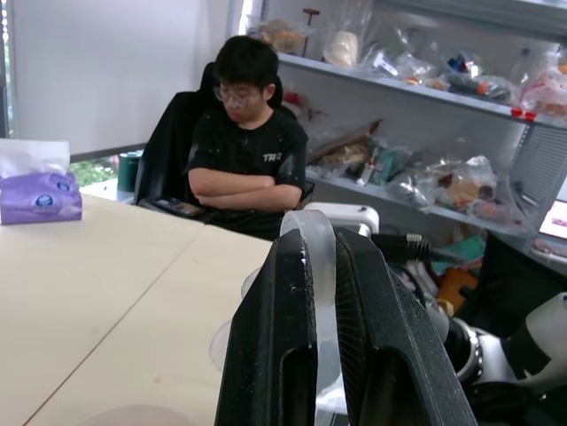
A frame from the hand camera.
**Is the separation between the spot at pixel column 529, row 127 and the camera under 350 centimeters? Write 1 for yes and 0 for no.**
1

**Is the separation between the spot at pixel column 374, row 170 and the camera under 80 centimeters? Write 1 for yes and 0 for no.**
0

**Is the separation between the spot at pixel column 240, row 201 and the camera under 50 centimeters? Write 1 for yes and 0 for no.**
0

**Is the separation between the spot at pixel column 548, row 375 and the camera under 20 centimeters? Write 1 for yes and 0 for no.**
0

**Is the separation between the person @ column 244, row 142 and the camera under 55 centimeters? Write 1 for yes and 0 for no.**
0

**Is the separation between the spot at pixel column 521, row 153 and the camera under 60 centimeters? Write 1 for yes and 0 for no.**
0

